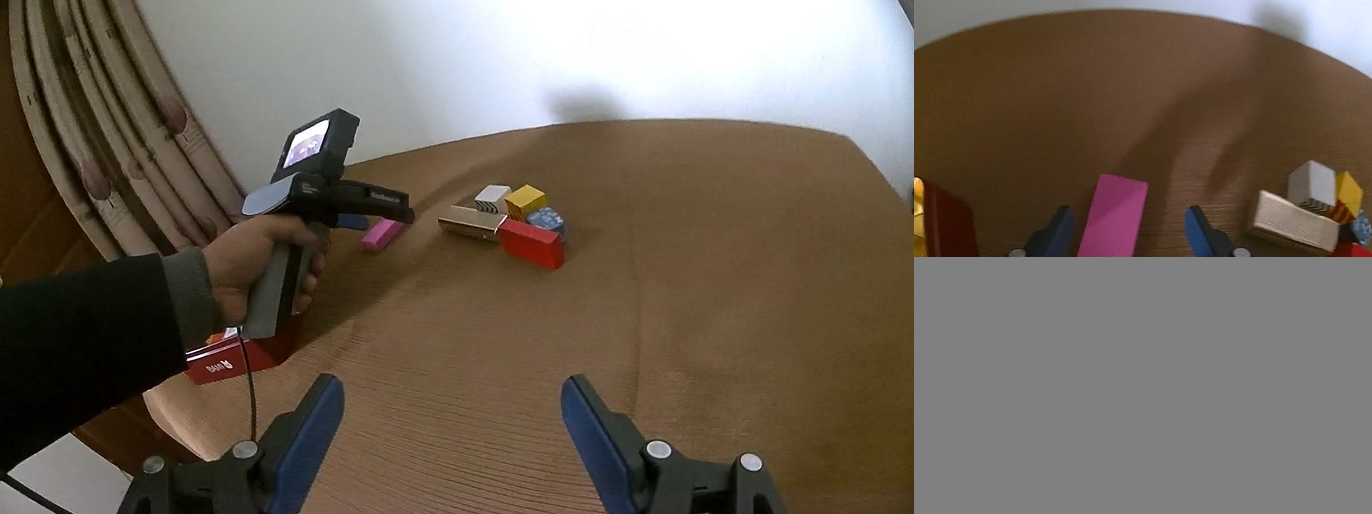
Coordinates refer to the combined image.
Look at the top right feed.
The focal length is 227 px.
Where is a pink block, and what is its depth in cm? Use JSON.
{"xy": [1112, 227], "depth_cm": 14.3}
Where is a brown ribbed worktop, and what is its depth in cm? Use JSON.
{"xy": [1060, 105], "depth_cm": 20.7}
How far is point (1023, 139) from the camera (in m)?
0.189
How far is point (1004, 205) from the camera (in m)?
0.161
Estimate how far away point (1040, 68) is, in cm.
23.2
